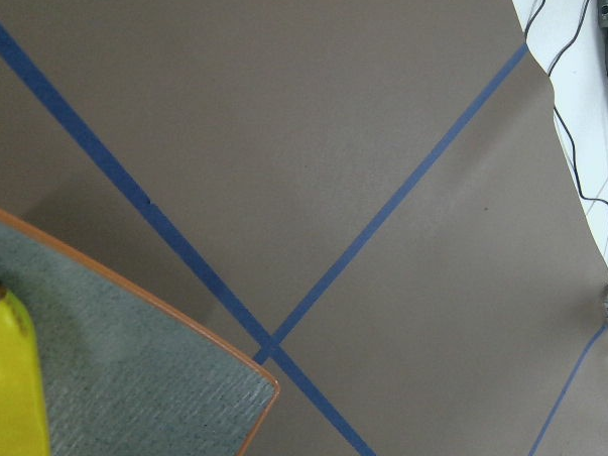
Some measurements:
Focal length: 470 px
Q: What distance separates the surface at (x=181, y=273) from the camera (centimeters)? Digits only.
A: 29.1
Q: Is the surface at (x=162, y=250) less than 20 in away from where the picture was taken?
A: Yes.
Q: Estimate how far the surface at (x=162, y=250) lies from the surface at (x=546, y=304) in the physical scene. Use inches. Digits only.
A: 18.4
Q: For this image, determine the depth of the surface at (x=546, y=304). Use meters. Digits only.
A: 0.554
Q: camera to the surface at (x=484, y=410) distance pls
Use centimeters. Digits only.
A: 49.8
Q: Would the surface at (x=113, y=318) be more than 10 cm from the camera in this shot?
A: Yes.
